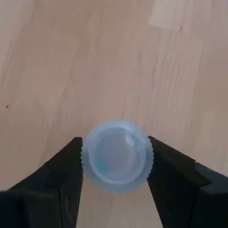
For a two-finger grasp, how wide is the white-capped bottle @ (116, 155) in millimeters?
31 mm.
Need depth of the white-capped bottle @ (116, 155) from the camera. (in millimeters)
89 mm.
